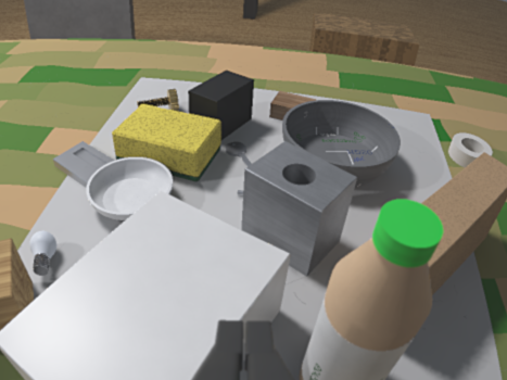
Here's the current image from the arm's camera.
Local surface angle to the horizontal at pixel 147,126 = 0°
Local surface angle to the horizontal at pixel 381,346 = 90°
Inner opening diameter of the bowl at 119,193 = 0.08 m
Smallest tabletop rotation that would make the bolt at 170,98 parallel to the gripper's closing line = 20°
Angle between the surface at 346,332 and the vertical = 0°
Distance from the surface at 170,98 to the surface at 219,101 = 0.09 m
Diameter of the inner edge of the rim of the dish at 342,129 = 0.12 m
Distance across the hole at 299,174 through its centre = 0.03 m
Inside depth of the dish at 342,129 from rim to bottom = 0.04 m
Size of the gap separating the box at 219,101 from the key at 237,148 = 0.01 m
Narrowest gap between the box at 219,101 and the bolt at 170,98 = 0.04 m
